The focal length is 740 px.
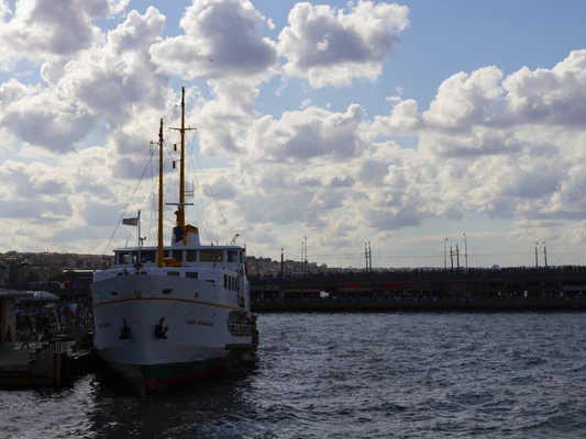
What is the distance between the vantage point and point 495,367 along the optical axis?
48471mm

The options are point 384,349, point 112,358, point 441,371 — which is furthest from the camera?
point 384,349

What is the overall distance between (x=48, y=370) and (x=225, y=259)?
12.9 meters

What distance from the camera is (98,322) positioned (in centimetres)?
3902

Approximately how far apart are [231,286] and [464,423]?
18.0m

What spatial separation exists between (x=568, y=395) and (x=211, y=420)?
18336 millimetres

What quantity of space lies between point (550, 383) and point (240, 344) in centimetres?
1796

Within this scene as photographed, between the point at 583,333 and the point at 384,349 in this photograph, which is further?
the point at 583,333

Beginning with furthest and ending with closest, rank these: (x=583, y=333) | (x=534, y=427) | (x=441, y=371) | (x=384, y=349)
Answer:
(x=583, y=333) > (x=384, y=349) > (x=441, y=371) > (x=534, y=427)

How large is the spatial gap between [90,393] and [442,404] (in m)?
18.0

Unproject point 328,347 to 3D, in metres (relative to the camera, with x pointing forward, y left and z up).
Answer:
(63.03, -3.01, -10.97)

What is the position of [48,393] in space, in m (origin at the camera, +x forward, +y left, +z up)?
(37.96, 12.52, -8.94)

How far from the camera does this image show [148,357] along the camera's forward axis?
117 ft

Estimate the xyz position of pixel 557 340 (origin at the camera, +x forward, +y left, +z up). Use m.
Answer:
(66.29, -23.97, -11.00)

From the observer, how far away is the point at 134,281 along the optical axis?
1388 inches

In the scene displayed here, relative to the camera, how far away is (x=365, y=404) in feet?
117

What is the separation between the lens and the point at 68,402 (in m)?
36.1

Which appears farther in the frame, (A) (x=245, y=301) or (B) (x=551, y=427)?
(A) (x=245, y=301)

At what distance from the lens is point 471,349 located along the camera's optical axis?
59.3 m

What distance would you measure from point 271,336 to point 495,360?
30176 millimetres

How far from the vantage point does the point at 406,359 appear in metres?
53.3

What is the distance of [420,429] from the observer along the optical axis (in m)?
30.3

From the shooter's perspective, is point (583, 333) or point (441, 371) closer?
point (441, 371)
